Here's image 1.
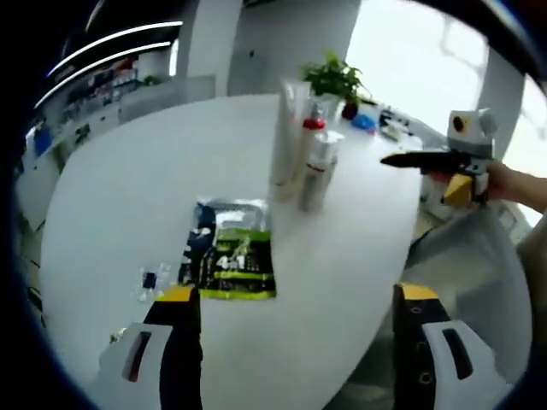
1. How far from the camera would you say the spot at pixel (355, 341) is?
15.4 centimeters
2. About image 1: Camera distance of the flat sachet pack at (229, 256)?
20.6 centimeters
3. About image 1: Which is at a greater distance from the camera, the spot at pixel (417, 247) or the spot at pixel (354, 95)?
the spot at pixel (354, 95)
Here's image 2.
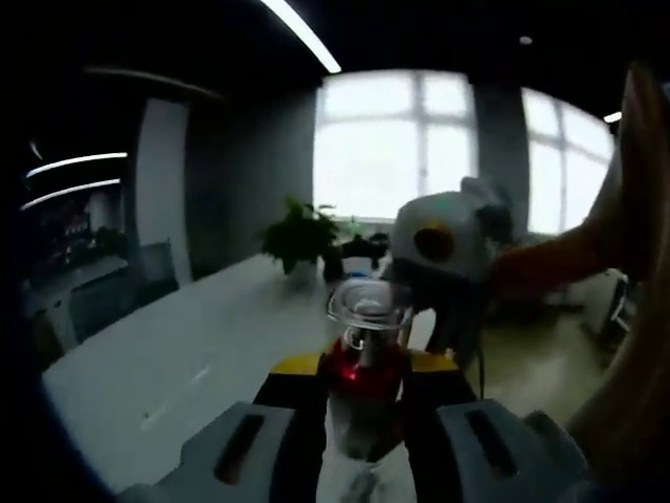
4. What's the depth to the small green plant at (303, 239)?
88.9 centimeters
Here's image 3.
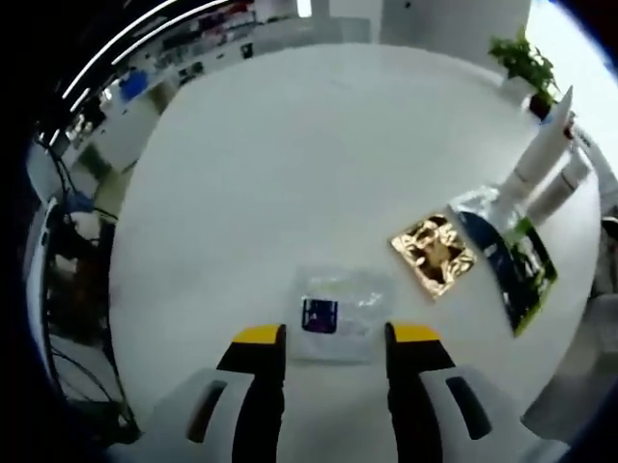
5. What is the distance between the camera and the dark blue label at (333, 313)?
12.3 centimeters
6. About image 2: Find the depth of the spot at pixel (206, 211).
255.3 centimeters
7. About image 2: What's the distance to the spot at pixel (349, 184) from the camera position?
222.4 centimeters
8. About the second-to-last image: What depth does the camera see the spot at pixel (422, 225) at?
13.2 centimeters
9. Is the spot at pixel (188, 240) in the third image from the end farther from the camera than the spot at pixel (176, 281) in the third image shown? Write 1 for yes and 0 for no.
1
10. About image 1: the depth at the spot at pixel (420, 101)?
141.3 centimeters
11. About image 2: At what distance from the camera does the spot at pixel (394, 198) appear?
217.7 centimeters
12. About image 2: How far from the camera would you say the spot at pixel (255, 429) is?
4.5 centimeters
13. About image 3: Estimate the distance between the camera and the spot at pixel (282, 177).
20.0 centimeters
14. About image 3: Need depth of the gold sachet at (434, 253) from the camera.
15.7 centimeters
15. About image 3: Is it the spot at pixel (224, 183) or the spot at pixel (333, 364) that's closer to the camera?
the spot at pixel (333, 364)
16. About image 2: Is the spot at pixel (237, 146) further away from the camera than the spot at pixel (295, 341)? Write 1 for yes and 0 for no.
1
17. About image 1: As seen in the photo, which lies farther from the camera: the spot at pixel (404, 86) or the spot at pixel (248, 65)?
the spot at pixel (248, 65)
